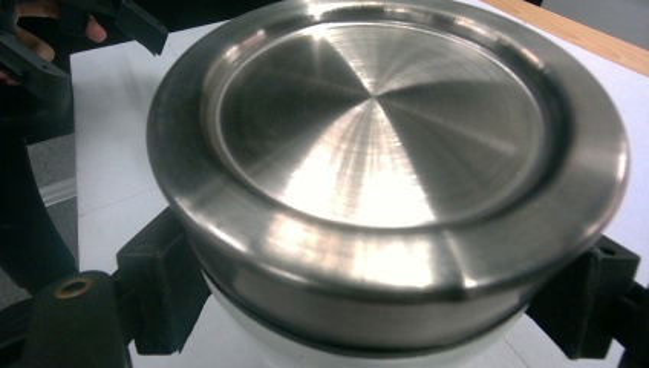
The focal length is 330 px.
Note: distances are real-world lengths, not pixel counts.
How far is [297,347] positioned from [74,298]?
0.042 metres

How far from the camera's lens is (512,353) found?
168 mm

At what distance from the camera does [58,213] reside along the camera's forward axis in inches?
43.54

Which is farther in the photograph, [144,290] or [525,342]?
[525,342]

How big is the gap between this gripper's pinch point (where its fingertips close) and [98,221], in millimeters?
204

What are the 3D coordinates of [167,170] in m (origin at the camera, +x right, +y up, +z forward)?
(-0.029, 0.002, 0.061)

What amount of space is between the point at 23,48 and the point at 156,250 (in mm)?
197

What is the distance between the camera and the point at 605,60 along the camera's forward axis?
343 millimetres

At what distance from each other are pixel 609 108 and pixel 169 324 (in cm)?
10.6

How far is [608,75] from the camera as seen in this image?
1.072ft

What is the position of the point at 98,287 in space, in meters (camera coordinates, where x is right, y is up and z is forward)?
(-0.042, -0.019, 0.061)

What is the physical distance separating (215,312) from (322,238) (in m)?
0.160

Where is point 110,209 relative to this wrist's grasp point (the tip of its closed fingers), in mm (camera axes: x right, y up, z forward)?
(-161, -12, 123)

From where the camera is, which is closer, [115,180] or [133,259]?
[133,259]

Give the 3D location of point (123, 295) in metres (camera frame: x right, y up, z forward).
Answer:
(-0.039, -0.021, 0.064)

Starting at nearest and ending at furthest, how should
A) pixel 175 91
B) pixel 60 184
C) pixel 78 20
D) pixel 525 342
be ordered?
pixel 175 91 < pixel 525 342 < pixel 78 20 < pixel 60 184

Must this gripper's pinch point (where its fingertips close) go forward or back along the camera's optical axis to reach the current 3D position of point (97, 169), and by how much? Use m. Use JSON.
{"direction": "forward", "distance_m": 0.149}

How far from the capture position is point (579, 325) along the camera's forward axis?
0.070 m

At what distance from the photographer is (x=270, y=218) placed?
0.181 ft

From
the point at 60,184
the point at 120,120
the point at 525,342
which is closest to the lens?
the point at 525,342

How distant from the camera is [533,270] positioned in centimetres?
5.1

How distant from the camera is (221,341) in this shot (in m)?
0.177

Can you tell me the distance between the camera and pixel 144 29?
266 mm

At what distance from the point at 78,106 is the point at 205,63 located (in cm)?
30.9

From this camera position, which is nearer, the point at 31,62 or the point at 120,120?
the point at 31,62

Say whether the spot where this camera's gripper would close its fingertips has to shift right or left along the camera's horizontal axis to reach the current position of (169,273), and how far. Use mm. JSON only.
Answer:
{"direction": "left", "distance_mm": 41}

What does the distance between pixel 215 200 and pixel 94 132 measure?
0.300 meters
